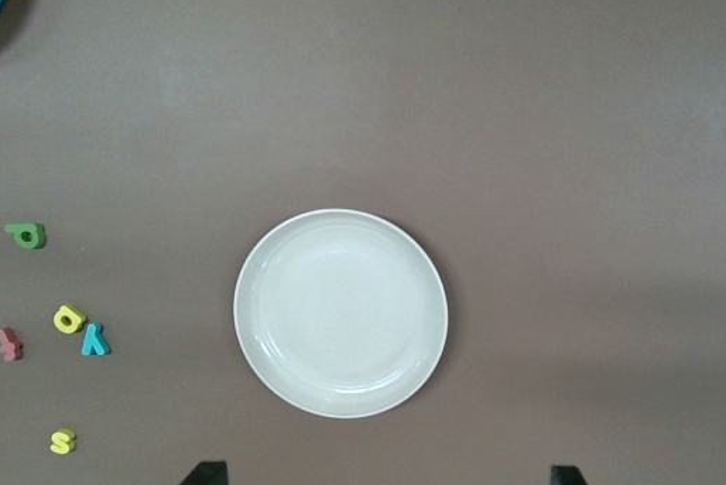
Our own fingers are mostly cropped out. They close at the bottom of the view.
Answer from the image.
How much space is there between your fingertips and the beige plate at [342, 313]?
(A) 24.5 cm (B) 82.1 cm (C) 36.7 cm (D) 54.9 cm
(C)
